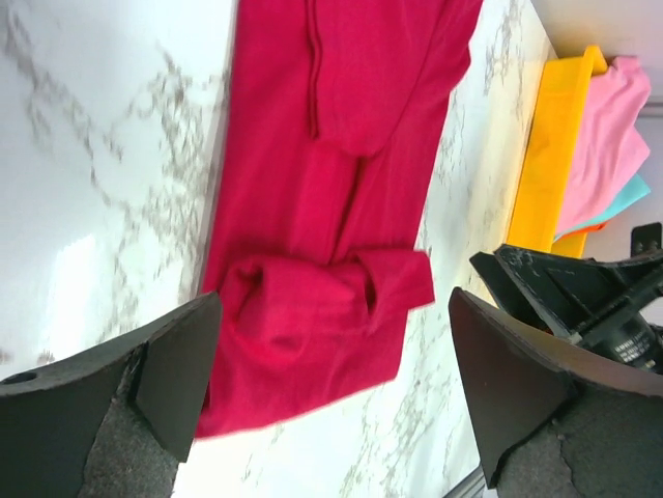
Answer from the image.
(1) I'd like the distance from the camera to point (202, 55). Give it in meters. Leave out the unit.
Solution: 0.202
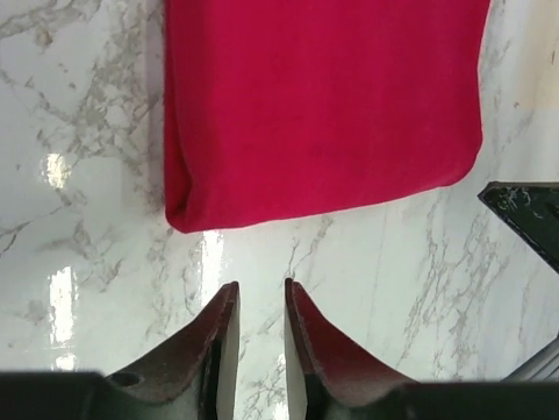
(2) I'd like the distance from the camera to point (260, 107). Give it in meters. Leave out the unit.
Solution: 0.187
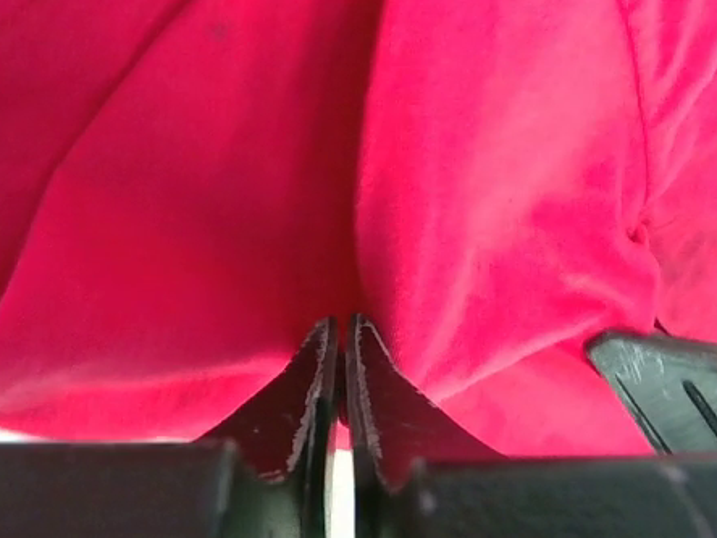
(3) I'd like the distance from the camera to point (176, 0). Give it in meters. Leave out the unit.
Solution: 0.118
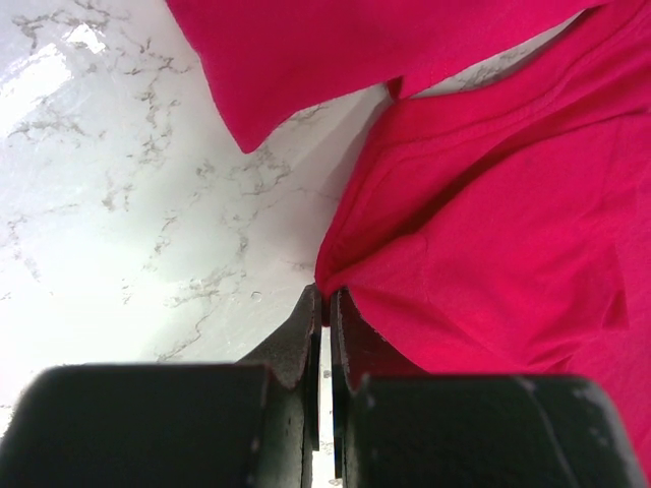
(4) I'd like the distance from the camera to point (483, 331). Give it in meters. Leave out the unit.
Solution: 0.228
